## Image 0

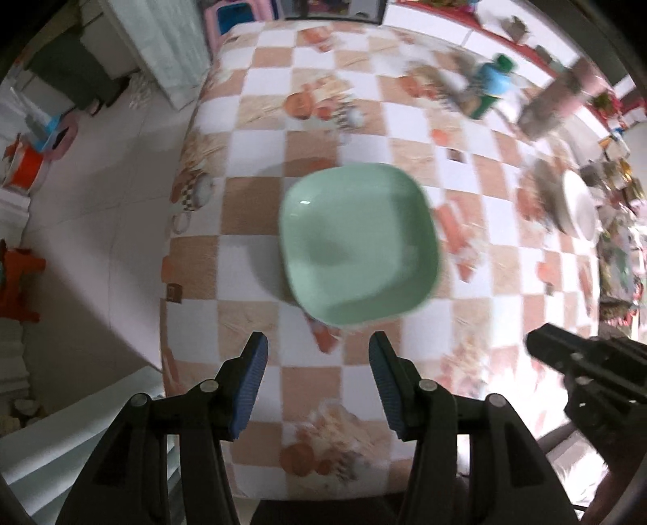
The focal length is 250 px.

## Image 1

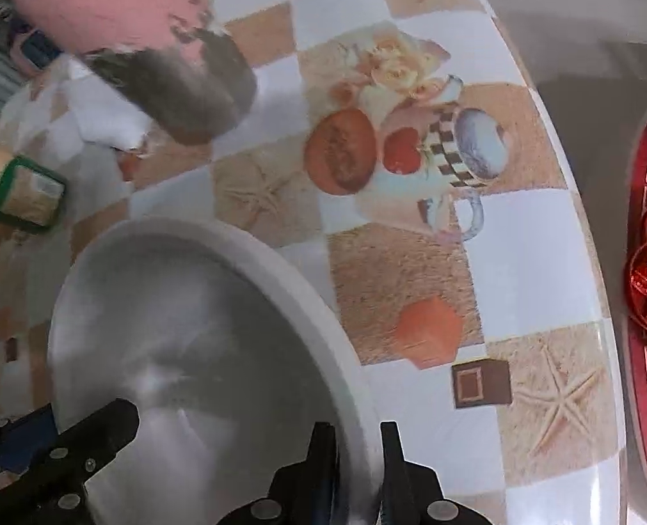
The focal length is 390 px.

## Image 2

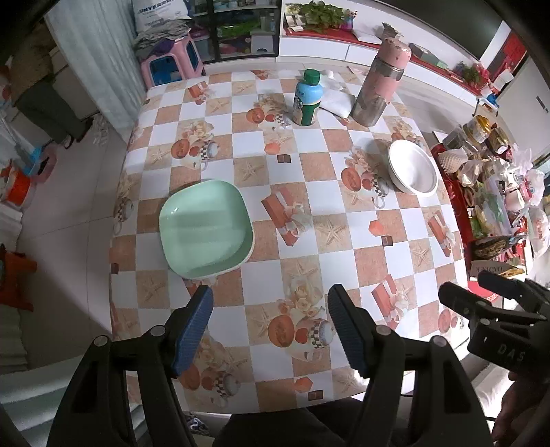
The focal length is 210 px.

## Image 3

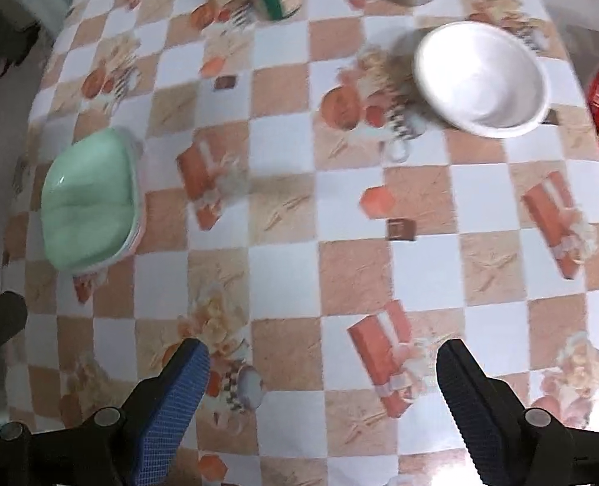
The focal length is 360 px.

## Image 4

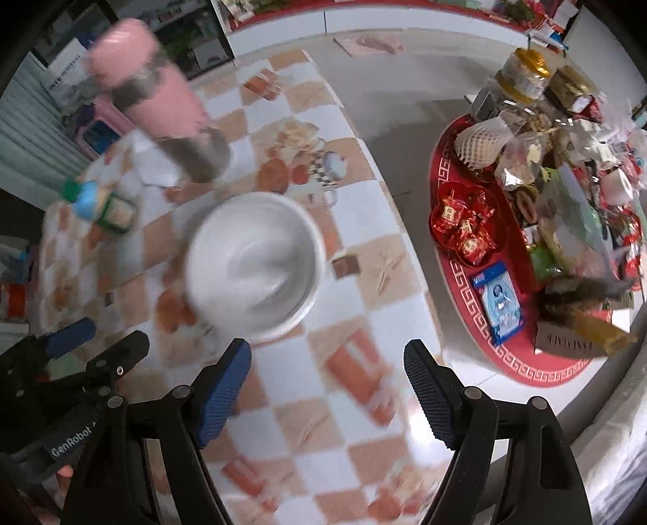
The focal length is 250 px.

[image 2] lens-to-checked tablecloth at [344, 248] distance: 13.1 inches
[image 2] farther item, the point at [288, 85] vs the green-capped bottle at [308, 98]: The point at [288, 85]
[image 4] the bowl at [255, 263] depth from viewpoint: 9.7 inches
